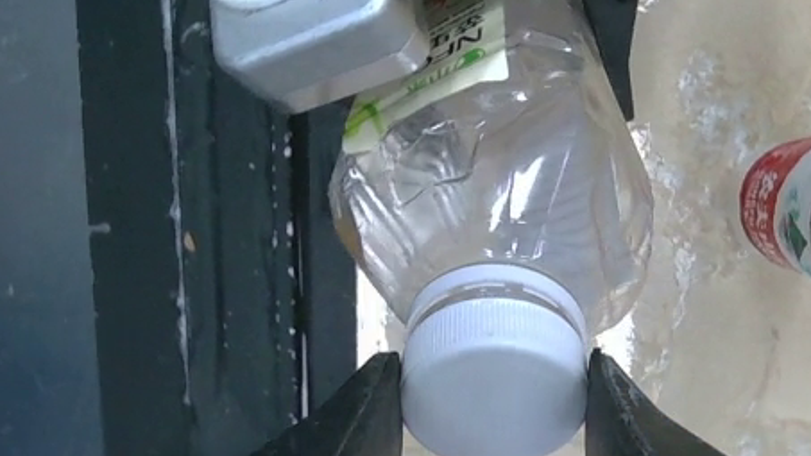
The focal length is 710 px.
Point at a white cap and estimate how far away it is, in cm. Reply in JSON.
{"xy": [493, 396], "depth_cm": 13.8}
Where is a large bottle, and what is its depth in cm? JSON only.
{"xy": [493, 201], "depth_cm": 16.3}
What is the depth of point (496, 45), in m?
0.177
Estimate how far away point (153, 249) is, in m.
0.384
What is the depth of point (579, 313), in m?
0.149
